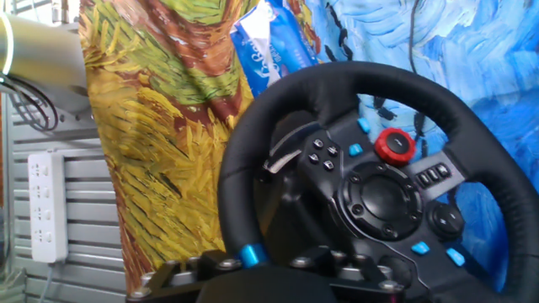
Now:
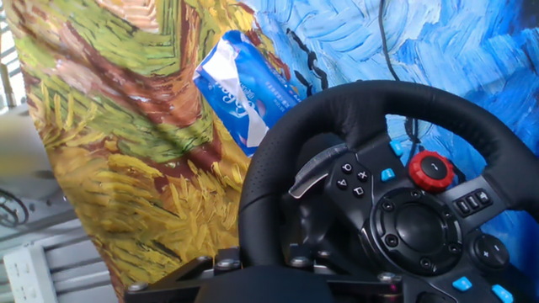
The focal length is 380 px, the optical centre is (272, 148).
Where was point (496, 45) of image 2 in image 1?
[520, 59]
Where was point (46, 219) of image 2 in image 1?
[72, 131]
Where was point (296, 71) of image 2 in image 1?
[326, 46]
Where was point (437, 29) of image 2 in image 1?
[467, 32]
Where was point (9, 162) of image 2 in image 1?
[51, 70]
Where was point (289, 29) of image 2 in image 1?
[328, 3]
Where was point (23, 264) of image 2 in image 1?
[43, 167]
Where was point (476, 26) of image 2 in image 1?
[505, 38]
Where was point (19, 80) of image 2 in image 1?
[76, 0]
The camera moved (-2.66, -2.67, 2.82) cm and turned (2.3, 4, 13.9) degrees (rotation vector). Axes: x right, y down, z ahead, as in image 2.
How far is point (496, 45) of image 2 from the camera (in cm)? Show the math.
Match in image 1: (520, 59)
Lens distortion: small
Without the rotation = (520, 59) rotated by (-2.3, -4, -13.9) degrees = (457, 27)
Disparity in x = 457 − 496 = -39 px
Pixels from centre = 457 − 272 = 185 px
Depth = (focal length × move right − pixels from centre × move ahead) ÷ disparity = (380 × (-2.66) − 185 × 2.82) ÷ (-39) = (-1010.8 − 521.7) ÷ (-39) = -1532.5 ÷ (-39) = 39.3 cm
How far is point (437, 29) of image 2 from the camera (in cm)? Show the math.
Match in image 1: (467, 32)
Lens distortion: small
Without the rotation = (467, 32) rotated by (-2.3, -4, -13.9) degrees = (403, 13)
Disparity in x = 403 − 437 = -34 px
Pixels from centre = 403 − 272 = 131 px
Depth = (focal length × move right − pixels from centre × move ahead) ÷ disparity = (380 × (-2.66) − 131 × 2.82) ÷ (-34) = (-1010.8 − 369.42) ÷ (-34) = -1380.22 ÷ (-34) = 40.6 cm
